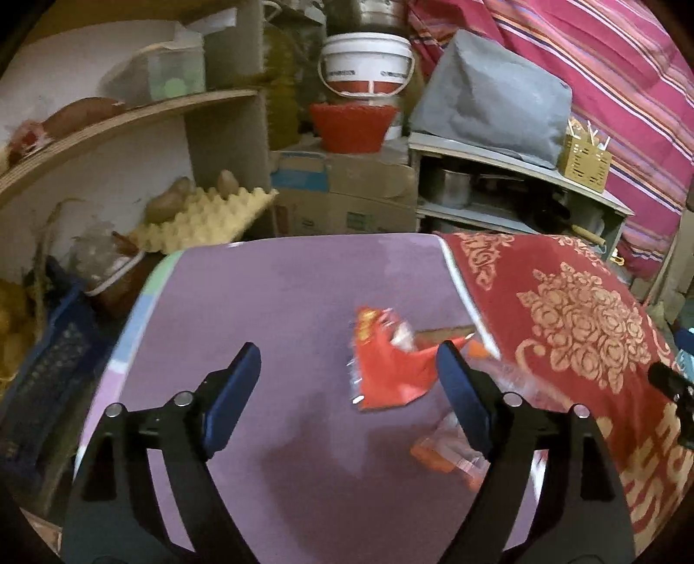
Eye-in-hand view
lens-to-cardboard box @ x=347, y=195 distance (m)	0.605
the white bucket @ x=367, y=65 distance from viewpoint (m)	0.612
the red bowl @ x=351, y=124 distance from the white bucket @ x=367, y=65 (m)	0.270
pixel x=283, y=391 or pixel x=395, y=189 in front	pixel x=283, y=391
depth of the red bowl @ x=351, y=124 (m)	0.565
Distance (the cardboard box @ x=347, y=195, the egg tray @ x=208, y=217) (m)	0.318
